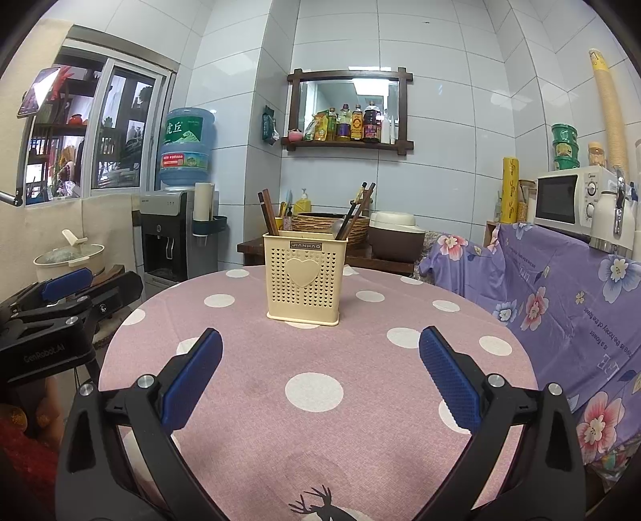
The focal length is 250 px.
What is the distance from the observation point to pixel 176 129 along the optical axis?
0.874 meters

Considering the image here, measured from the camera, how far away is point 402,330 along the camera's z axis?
42.1 centimetres

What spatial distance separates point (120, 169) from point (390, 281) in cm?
134.5

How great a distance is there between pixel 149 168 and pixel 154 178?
0.065 meters

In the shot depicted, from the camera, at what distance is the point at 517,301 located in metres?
0.737

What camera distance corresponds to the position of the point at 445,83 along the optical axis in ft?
3.533

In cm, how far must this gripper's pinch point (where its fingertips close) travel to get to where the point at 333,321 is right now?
31.5

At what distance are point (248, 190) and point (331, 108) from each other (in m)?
0.690

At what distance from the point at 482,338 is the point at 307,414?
13.82 inches

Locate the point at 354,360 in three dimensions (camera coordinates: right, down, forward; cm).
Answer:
(4.8, 14.7, 33.2)

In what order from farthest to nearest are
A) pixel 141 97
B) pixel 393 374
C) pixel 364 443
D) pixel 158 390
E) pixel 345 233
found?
pixel 141 97 → pixel 345 233 → pixel 393 374 → pixel 364 443 → pixel 158 390

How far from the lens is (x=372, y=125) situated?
1164mm

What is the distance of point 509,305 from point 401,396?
87.1 cm

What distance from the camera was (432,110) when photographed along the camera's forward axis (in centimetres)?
115.1

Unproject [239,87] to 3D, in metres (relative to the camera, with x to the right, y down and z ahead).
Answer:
(-0.424, -0.892, 1.006)

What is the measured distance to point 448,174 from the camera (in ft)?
4.010

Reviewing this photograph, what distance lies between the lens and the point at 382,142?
1208 mm

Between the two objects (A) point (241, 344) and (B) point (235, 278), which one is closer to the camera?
(A) point (241, 344)

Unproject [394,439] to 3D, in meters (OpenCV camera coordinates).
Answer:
(0.074, 0.182, 0.191)

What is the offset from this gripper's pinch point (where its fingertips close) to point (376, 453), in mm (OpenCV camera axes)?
(52, 148, 46)

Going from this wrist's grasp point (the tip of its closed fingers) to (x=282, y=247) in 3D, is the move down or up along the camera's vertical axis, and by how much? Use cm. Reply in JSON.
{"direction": "up", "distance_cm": 5.6}

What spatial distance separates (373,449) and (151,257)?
1256 millimetres

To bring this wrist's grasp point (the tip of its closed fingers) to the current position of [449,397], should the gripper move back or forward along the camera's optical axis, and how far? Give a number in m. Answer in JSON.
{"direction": "back", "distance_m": 0.053}

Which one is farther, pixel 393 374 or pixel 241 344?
pixel 241 344

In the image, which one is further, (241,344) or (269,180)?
(269,180)

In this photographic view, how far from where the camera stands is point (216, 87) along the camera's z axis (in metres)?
1.034

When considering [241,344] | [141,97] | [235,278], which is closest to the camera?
[241,344]
